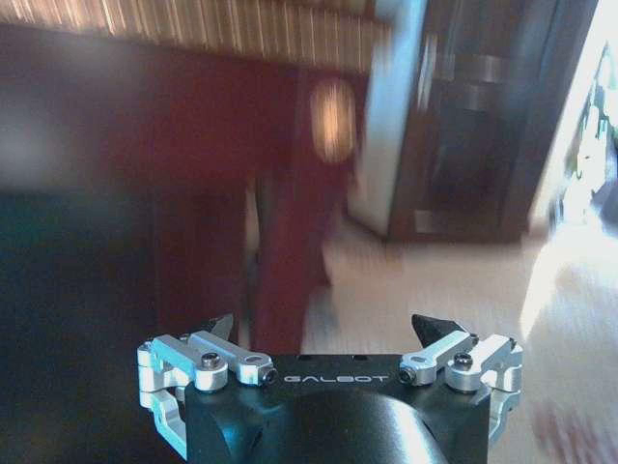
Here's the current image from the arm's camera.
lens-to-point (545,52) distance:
1.7 m
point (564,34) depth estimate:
1.7 m
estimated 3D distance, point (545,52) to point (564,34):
0.1 m
